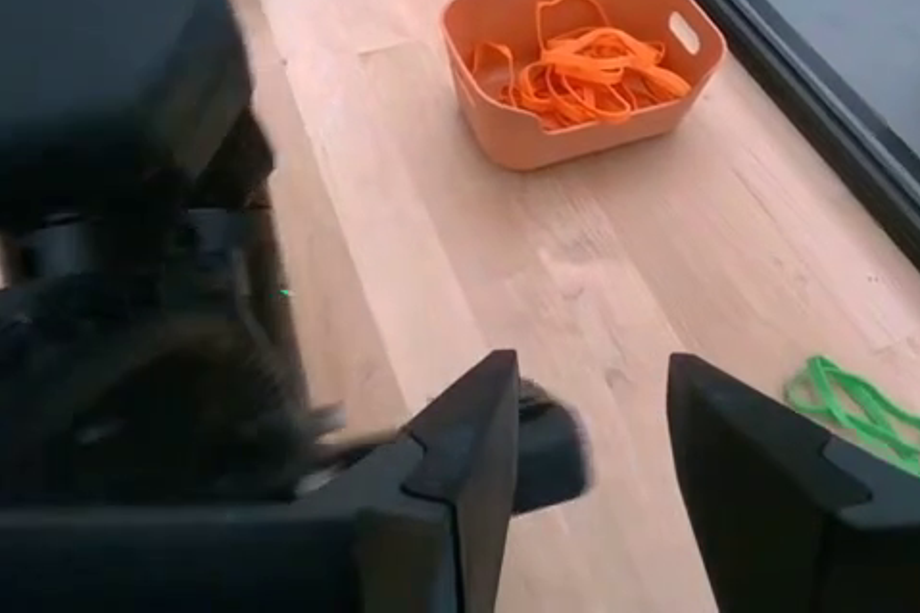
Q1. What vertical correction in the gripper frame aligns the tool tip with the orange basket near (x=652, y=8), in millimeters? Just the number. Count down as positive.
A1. -73

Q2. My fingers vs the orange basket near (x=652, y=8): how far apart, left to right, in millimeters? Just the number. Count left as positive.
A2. -61

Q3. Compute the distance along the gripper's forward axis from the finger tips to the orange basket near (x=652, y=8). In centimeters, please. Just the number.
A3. 33.7

